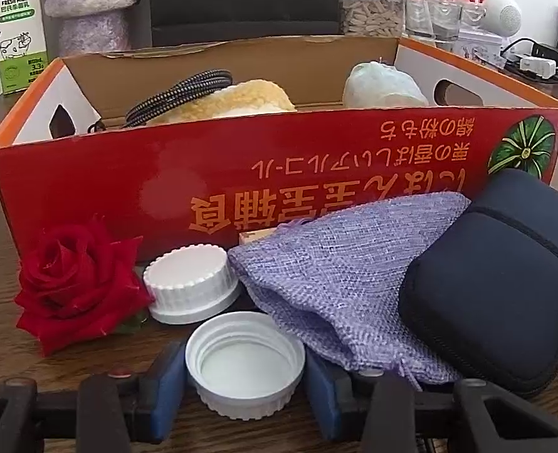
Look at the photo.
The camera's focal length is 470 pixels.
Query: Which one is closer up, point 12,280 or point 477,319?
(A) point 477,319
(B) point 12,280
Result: (A)
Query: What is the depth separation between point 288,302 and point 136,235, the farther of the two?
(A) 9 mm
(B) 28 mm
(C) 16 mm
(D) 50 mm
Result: (D)
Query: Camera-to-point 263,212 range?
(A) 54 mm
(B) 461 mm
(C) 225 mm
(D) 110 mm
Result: (C)
